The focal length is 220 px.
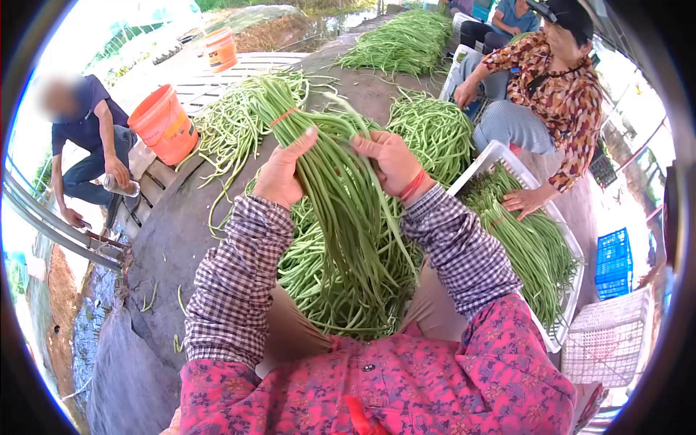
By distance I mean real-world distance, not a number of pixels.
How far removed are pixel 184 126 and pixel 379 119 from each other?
1021 millimetres

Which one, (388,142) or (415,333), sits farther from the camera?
(415,333)

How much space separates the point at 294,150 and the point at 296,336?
0.296 m

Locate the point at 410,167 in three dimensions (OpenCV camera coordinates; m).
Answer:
(0.090, -0.063, 0.280)

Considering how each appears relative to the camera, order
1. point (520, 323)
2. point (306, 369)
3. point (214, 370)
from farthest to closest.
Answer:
point (306, 369), point (520, 323), point (214, 370)

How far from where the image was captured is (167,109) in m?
0.696

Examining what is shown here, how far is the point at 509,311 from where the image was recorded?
0.632 ft

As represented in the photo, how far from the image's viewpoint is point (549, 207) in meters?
0.529

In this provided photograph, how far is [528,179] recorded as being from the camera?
565 mm

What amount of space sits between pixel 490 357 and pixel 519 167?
707 mm

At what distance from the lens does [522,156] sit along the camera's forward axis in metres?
1.051

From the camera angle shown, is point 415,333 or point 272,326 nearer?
point 272,326

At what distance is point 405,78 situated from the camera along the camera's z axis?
119.8cm

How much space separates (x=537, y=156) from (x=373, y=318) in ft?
4.884

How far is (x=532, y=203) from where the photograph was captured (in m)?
0.536

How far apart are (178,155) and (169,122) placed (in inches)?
8.79

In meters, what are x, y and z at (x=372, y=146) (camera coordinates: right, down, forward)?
(0.041, -0.092, 0.283)

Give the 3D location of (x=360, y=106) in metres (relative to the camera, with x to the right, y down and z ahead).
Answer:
(0.095, -0.554, 1.030)

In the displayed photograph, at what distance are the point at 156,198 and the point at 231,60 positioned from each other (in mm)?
1368

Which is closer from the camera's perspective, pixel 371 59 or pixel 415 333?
pixel 415 333

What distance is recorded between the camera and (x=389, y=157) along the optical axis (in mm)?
278

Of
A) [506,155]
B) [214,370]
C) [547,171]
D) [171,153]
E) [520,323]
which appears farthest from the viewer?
[547,171]

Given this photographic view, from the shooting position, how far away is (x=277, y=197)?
0.282 m
